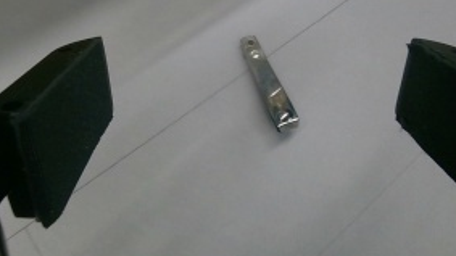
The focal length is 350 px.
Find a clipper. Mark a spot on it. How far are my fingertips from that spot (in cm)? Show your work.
Where the fingertips would meet: at (247, 71), depth ≈ 10.8 cm
Clipper: at (269, 86), depth ≈ 18.6 cm
Forward = object depth - fingertip depth = 18.6 - 10.8 = 7.8 cm
Right of the fingertips ≈ 1.5 cm
Down from the fingertips ≈ 0.4 cm
Total distance = √(forward² + right² + down²) = √(7.8² + 1.5² + 0.4²) = 8.0 cm
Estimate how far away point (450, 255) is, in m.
0.17
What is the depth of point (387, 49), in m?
0.21
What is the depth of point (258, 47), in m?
0.20
